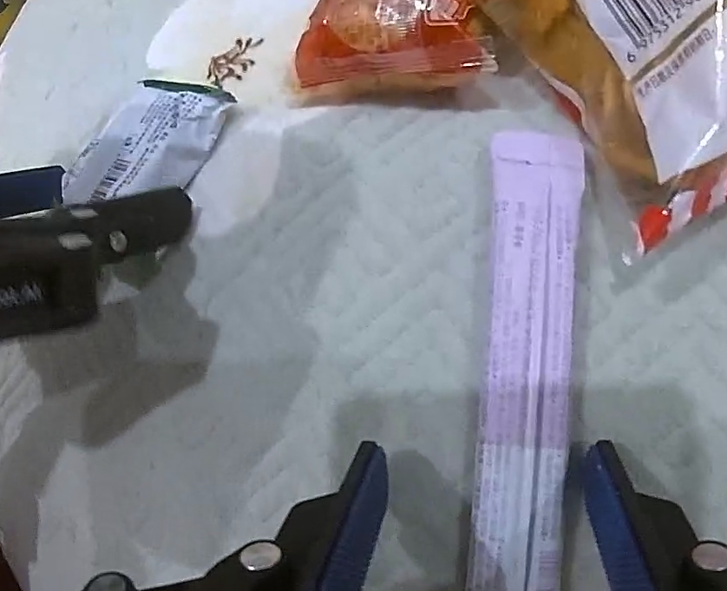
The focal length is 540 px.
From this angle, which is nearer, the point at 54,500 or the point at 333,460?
the point at 333,460

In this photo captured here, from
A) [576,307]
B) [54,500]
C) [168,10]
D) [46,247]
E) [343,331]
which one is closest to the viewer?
[46,247]

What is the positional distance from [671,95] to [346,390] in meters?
0.11

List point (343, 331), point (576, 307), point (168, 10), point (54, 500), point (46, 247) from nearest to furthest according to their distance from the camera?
1. point (46, 247)
2. point (576, 307)
3. point (343, 331)
4. point (54, 500)
5. point (168, 10)

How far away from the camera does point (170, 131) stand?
0.18 m

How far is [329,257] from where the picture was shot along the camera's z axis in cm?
15.5

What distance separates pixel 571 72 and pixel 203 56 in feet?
0.51

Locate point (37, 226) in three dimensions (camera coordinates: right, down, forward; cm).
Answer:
(-7.4, -1.6, 10.4)

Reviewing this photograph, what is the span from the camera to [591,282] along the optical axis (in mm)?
124

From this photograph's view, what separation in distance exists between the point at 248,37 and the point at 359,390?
0.15 meters

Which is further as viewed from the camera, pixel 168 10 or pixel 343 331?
pixel 168 10

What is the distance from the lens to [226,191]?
7.00 inches

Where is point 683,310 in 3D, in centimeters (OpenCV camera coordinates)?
(7.7, 0.3, 11.4)

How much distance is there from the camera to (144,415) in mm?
164

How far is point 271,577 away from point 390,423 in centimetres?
6.6

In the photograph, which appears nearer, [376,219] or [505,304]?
[505,304]

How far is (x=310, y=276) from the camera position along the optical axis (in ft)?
0.51

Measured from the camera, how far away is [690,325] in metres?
0.11

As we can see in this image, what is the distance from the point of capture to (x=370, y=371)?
140 mm

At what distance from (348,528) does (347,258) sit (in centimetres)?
8.3

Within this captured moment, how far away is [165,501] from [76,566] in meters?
0.06

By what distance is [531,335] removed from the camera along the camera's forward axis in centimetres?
12.4

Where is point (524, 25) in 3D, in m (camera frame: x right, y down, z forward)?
(0.041, -0.076, 0.131)
